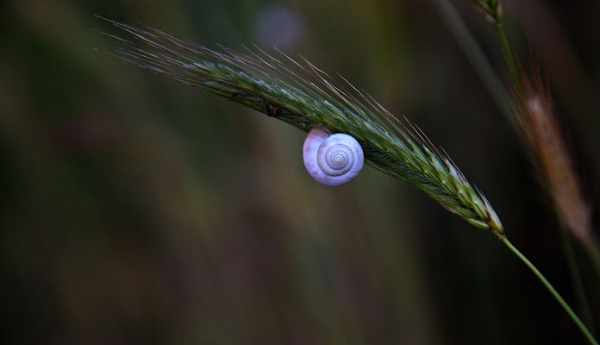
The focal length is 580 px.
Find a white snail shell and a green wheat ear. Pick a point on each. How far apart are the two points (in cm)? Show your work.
White snail shell: pixel (332, 157), depth ≈ 11.4 cm
Green wheat ear: pixel (312, 111), depth ≈ 11.0 cm
Gap across the image ≈ 0.9 cm
Depth gap = 11.4 - 11.0 = 0.4 cm
Straight-line distance = √(gap across the image² + depth gap²) = √(0.9² + 0.4²) = 1.0 cm
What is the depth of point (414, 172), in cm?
10.8
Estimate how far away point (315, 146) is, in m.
0.120
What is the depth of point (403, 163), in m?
0.107
